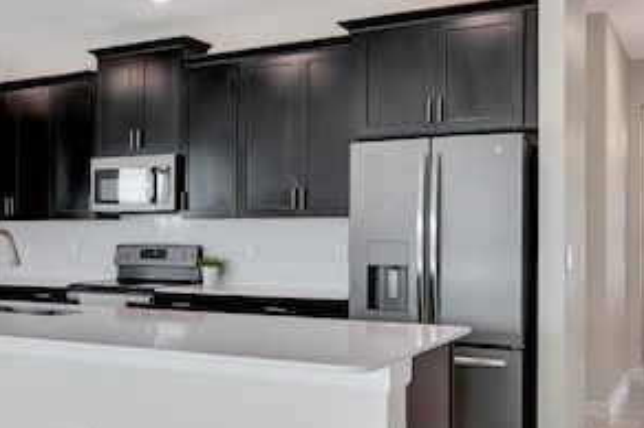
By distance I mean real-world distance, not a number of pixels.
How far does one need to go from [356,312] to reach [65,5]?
8.87 ft

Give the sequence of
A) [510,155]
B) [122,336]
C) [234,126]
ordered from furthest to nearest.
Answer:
[234,126] → [510,155] → [122,336]

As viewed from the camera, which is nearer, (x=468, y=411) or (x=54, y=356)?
(x=54, y=356)

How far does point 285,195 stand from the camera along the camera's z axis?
17.6ft

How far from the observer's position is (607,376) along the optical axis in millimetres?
6091

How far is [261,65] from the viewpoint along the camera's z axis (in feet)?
17.8

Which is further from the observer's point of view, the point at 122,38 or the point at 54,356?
the point at 122,38

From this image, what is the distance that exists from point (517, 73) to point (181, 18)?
2.43 m

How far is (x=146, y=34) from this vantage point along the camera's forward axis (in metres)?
6.16

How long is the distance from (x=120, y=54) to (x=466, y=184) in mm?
2744

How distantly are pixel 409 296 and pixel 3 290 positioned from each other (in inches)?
120

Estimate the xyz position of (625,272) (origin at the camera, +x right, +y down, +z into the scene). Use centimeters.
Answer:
(237, 48, 733)

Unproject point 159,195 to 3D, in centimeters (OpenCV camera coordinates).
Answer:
(-108, -13, 561)

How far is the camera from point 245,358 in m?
2.35

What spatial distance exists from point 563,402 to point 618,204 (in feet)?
9.40

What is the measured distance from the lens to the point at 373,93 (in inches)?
189

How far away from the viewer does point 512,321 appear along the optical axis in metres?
4.28

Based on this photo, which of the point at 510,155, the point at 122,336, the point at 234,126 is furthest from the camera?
the point at 234,126

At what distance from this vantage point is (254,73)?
17.9 ft

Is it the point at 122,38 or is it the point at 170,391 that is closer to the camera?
the point at 170,391

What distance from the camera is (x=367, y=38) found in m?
4.82

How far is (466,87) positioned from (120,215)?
268 centimetres

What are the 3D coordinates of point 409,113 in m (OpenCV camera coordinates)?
(0.45, -0.53, 4.71)
